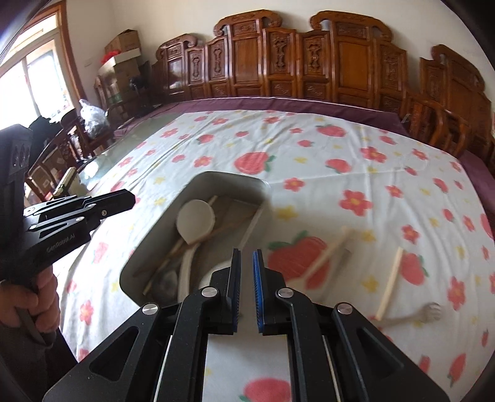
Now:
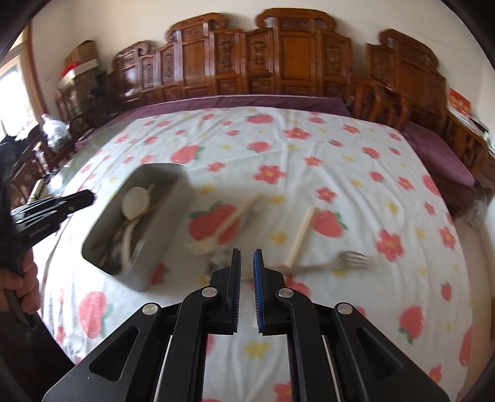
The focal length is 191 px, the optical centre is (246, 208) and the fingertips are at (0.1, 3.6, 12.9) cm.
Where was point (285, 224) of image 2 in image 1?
[376, 268]
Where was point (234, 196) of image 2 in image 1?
[322, 227]
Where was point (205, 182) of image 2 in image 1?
[283, 204]
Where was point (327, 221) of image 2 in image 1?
[412, 266]
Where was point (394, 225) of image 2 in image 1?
[461, 272]
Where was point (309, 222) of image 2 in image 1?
[398, 267]
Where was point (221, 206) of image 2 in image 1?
[307, 239]
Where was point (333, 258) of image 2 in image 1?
[418, 310]
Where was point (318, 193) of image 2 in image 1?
[404, 232]
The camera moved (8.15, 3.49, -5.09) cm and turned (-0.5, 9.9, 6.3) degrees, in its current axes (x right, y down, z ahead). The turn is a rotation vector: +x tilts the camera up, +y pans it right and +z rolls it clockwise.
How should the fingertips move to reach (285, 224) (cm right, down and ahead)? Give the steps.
Match in image 1: (376, 268)
Lens distortion: too large to triangulate
Depth ≈ 26.9 cm
Right of the camera = (x - centre x) × depth / focal length = (285 - 246) × 26.9 / 191 = 5.5 cm
Down from the camera = (y - centre y) × depth / focal length = (224 - 208) × 26.9 / 191 = 2.3 cm
Offset = (right, down, depth) - fingertips = (5.5, 2.3, 26.9) - (0.1, 3.6, 12.9) = (5.4, -1.3, 14.0) cm
Is that point where the fingertips would close? no
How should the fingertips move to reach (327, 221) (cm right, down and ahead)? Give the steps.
Match in image 1: (412, 266)
Lens distortion: too large to triangulate
Depth ≈ 26.5 cm
Right of the camera ≈ 12.0 cm
Down from the camera ≈ 1.9 cm
Offset = (right, down, depth) - fingertips = (12.0, 1.9, 26.5) - (0.1, 3.6, 12.9) = (11.9, -1.7, 13.6) cm
Is that point where the fingertips would close? no
